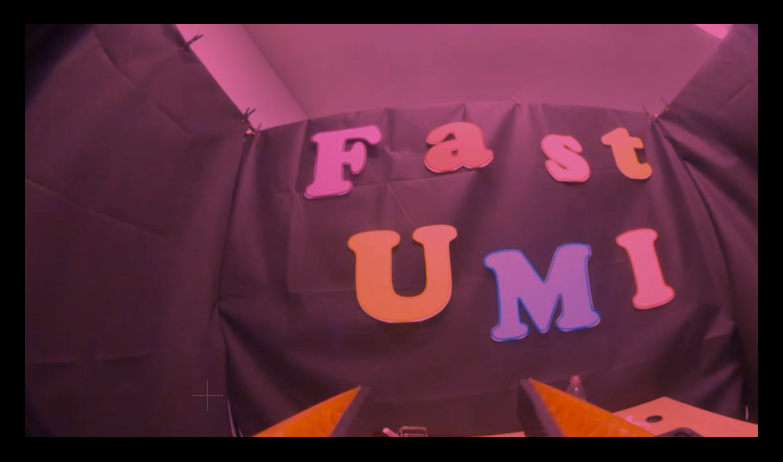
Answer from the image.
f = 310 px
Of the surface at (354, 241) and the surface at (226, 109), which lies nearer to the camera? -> surface at (354, 241)
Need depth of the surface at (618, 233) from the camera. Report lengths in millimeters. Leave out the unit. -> 874
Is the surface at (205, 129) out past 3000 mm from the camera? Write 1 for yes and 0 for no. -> 0
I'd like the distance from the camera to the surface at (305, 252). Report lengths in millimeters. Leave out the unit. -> 1045
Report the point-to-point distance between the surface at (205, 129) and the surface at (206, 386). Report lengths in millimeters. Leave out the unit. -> 1138
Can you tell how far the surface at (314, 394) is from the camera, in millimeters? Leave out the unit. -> 851
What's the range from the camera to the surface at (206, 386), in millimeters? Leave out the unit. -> 755
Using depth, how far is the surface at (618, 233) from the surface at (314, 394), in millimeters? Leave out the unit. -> 1251
